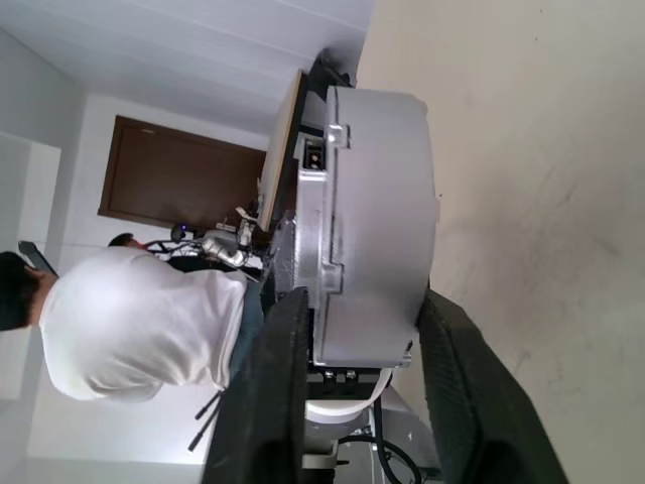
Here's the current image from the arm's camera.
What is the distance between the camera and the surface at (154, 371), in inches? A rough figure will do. I'd estimate 43 in.
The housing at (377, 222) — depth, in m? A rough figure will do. I'd say 0.09 m.
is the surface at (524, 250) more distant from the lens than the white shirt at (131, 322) no
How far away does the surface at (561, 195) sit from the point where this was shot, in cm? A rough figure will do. The surface at (561, 195) sits about 19 cm away.
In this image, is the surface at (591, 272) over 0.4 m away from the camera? no
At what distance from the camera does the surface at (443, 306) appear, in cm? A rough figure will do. It's about 8 cm away.
